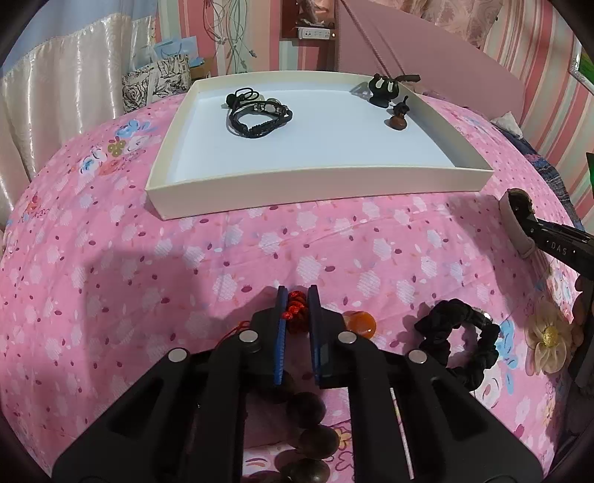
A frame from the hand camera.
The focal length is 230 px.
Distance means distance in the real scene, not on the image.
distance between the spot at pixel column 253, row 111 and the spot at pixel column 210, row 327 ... 24.2 cm.
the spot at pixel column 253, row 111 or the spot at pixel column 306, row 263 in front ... The spot at pixel column 306, row 263.
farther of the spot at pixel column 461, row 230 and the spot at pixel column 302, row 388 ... The spot at pixel column 461, row 230.
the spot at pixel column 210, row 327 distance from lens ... 11.5 cm.
